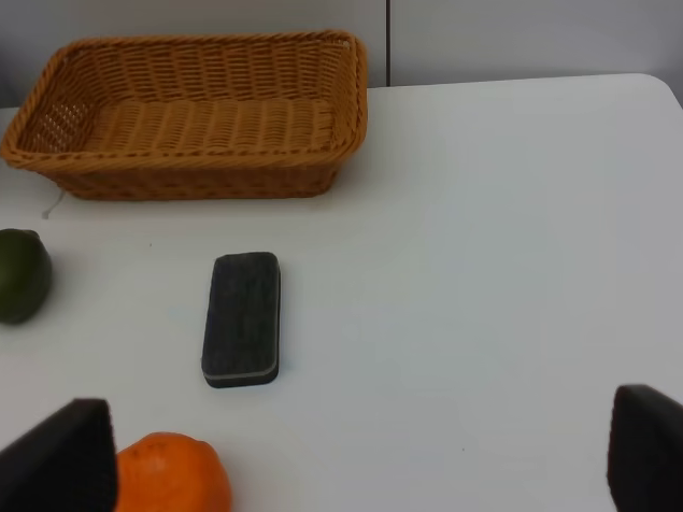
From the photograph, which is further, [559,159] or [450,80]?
[450,80]

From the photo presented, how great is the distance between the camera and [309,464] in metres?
0.396

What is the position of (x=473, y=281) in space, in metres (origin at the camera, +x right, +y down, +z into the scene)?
(0.098, 0.019, 0.488)

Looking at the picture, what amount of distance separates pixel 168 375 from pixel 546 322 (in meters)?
0.263

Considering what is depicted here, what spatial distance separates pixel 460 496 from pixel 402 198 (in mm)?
256

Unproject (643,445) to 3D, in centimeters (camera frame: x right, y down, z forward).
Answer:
(4.9, 3.1, 10.6)

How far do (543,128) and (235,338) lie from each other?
0.354 metres

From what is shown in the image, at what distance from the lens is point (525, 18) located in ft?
2.117

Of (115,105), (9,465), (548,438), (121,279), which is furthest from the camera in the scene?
(115,105)

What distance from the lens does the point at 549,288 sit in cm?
48.0

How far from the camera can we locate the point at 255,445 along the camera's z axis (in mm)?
406

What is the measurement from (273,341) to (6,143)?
0.278 meters

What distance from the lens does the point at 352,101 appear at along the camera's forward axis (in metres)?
0.549

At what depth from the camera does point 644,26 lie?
649mm

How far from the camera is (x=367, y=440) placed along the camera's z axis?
0.405 m

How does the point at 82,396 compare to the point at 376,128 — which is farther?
the point at 376,128

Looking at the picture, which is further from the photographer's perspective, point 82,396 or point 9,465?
point 82,396

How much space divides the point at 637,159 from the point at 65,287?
48.4 centimetres

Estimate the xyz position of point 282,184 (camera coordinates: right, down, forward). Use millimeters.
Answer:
(-48, -59, 536)

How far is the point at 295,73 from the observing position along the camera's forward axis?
2.119ft

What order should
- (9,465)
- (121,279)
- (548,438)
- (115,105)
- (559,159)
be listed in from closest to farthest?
(9,465)
(548,438)
(121,279)
(559,159)
(115,105)

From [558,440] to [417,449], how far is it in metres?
0.085

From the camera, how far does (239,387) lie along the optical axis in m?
0.434
